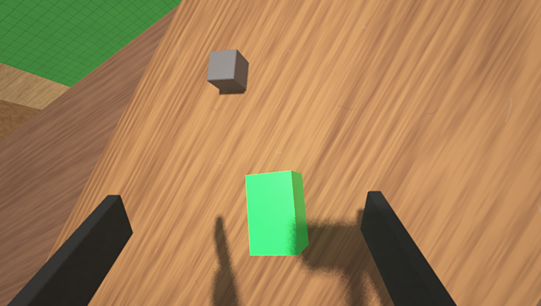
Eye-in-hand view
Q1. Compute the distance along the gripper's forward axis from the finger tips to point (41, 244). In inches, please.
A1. 4in.

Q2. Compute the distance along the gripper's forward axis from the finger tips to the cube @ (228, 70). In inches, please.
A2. 4in.

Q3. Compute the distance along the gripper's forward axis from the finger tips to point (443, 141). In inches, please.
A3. 2in.

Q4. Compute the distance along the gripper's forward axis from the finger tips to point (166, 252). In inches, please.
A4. 3in.

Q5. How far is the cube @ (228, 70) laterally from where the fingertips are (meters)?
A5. Left by 0.02m.

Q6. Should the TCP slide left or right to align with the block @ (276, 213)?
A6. Right.

